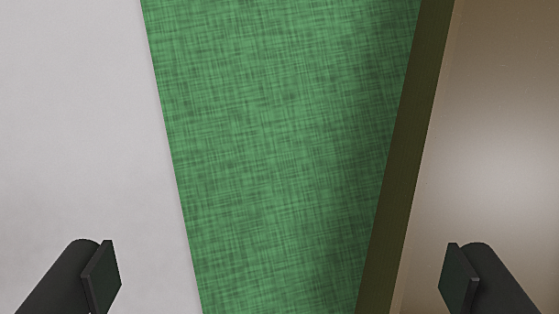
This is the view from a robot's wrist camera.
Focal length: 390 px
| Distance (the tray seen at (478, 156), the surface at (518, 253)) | 5.7 cm |
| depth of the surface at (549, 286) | 21.0 cm |
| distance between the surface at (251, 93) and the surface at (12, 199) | 12.7 cm |
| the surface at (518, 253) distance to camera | 20.9 cm |
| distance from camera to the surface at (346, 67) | 20.7 cm |
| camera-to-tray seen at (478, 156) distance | 20.9 cm |
